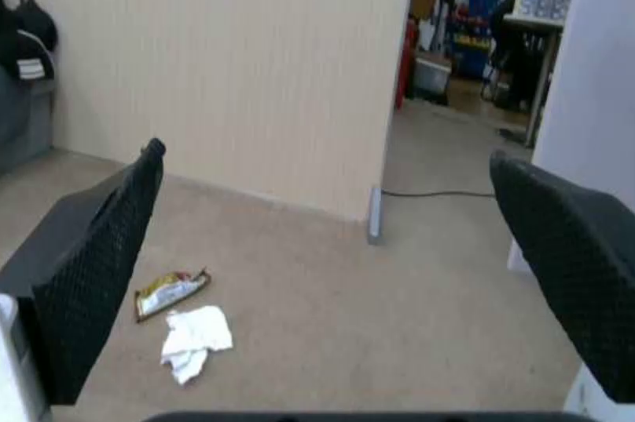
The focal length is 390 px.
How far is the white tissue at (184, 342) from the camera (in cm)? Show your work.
Physical size ≈ 15.7 cm
Edge pixels: (161, 361), (223, 312)
Size in pixels = √((223 - 161)² + (361 - 312)²) = 79 px
Depth = focal length × physical size / size in pixels = 390 × 15.7 / 79 = 77.5 cm
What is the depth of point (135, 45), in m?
1.337
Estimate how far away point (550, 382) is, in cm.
85.6
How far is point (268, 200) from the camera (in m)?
1.401
